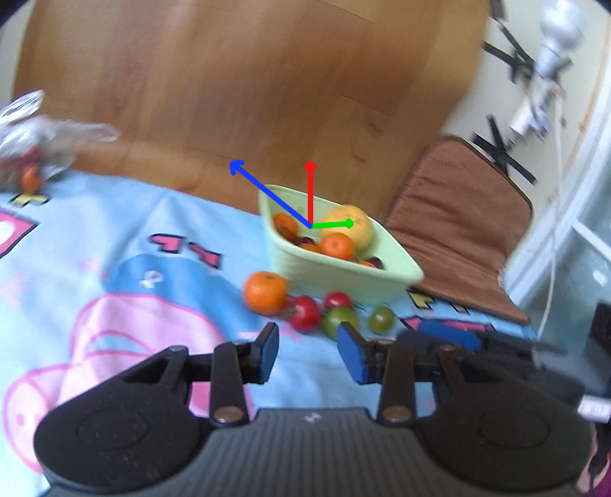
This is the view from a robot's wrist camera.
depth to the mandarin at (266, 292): 21 centimetres
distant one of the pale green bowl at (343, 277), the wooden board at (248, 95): the wooden board
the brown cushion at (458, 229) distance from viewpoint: 49 centimetres
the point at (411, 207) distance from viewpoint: 46 centimetres
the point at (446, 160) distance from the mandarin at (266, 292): 38 centimetres
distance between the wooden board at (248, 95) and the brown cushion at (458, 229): 43 centimetres
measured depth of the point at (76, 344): 13 centimetres
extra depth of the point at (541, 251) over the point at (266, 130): 17 centimetres
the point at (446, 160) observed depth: 41 centimetres
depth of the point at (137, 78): 28 centimetres
